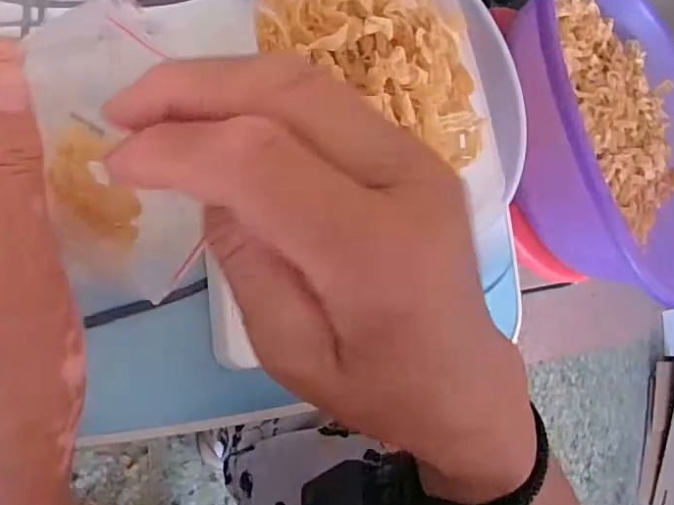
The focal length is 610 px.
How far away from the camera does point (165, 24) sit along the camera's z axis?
313mm

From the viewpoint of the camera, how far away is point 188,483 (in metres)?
0.795

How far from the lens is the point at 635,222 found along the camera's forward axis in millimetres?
650

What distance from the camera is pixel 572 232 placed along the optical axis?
525 millimetres

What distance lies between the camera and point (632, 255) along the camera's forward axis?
472 mm

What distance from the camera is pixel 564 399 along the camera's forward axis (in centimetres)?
130.2
